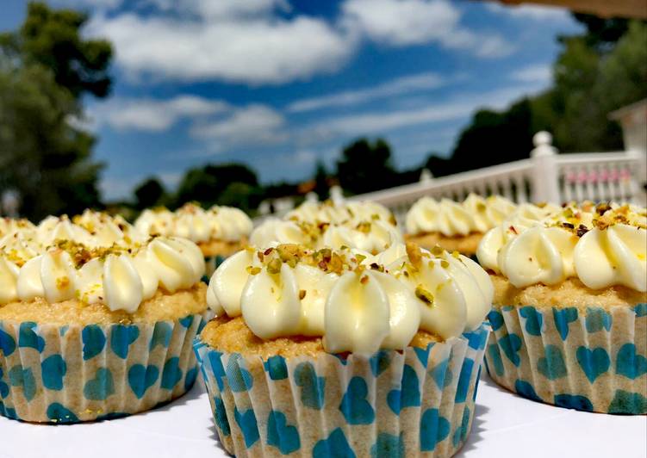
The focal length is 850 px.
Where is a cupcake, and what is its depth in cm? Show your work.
Pixel: (345, 352)
Opposite edges: (200, 360), (484, 344)
Span in the image = √((484 - 200)² + (360 - 344)²) = 284 px
Actual span ≈ 6.7 cm
Depth = focal length · actual span / span in the image = 850 · 6.7 / 284 = 20.1 cm
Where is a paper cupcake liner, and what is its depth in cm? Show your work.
Pixel: (345, 399)
Opposite edges: (213, 407), (474, 394)
Span in the image = √((474 - 213)² + (407 - 394)²) = 261 px
Actual span ≈ 6.1 cm
Depth = focal length · actual span / span in the image = 850 · 6.1 / 261 = 19.9 cm
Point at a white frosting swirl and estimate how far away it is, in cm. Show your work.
Pixel: (351, 296)
Opposite edges: (207, 293), (491, 299)
Span in the image = √((491 - 207)² + (299 - 293)²) = 284 px
Actual span ≈ 6.7 cm
Depth = focal length · actual span / span in the image = 850 · 6.7 / 284 = 20.1 cm
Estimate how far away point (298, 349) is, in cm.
19.7
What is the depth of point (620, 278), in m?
0.225
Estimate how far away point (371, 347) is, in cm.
18.9
